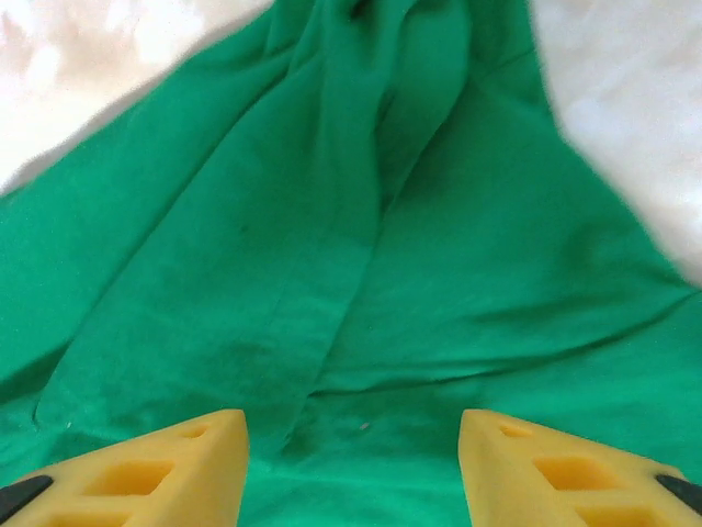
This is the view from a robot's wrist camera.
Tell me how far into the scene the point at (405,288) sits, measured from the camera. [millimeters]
Approx. 148 millimeters
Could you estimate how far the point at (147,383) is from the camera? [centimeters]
Approx. 15.6 centimeters
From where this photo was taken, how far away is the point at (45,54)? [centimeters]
Approx. 16.7 centimeters
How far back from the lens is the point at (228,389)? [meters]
Approx. 0.154 meters
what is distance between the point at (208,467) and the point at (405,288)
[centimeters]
Approx. 9.2 centimeters
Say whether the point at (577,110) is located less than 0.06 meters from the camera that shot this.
No
